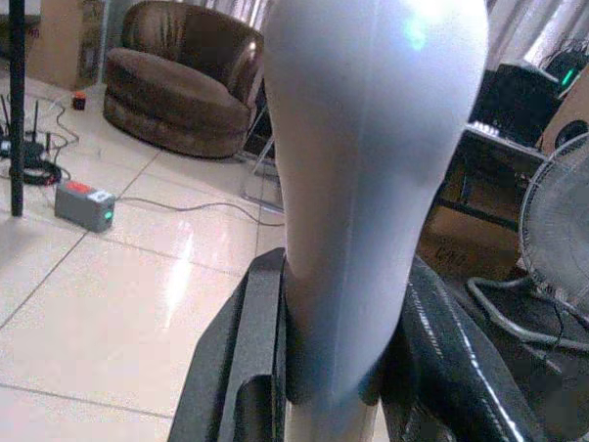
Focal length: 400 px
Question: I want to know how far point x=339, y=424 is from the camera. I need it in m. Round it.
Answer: Looks like 0.07 m.

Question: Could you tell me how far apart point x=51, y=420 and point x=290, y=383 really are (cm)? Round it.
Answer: Straight line: 82 cm.

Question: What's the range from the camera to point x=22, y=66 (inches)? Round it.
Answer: Estimated at 36 in.

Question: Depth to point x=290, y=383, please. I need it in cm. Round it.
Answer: Maybe 7 cm.

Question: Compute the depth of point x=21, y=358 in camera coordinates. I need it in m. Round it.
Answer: The camera is 0.78 m from point x=21, y=358.

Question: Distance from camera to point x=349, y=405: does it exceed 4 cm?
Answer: Yes.

